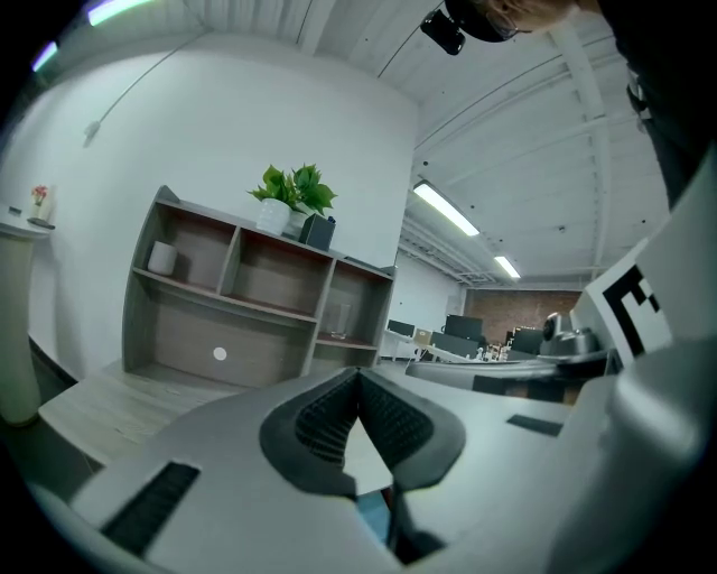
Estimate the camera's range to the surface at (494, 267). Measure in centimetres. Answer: 358.6 cm
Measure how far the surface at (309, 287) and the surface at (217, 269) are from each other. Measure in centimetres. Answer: 33.9 cm
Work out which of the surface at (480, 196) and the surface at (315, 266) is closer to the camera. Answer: The surface at (315, 266)
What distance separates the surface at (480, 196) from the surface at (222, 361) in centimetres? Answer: 294.2 cm
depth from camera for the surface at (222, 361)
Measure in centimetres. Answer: 48.7 cm
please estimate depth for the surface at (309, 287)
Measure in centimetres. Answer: 63.2 cm
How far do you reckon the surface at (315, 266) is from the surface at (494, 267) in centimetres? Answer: 471.5 cm
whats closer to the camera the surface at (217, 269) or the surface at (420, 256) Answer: The surface at (217, 269)
